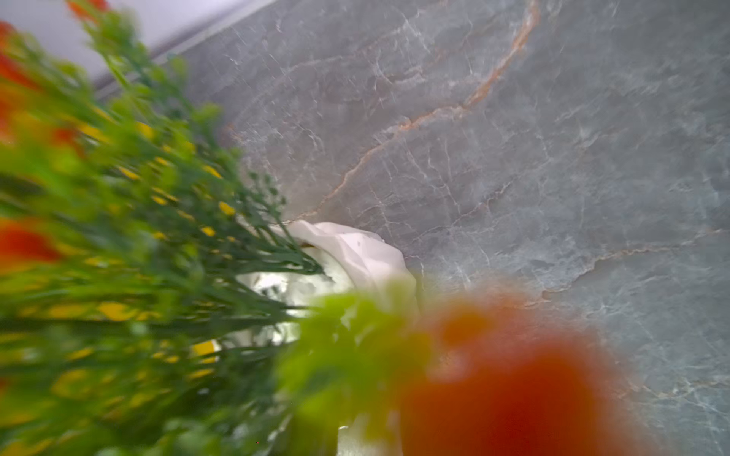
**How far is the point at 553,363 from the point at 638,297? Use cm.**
Around 5.1 centimeters, point to point.

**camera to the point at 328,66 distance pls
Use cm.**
That's 20.3 centimeters.

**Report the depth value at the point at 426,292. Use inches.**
It's about 6.3 inches away.

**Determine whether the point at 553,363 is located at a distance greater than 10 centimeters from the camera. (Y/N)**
Y

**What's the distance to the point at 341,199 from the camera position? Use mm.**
The depth is 187 millimeters.

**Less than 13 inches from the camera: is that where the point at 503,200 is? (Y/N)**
Y

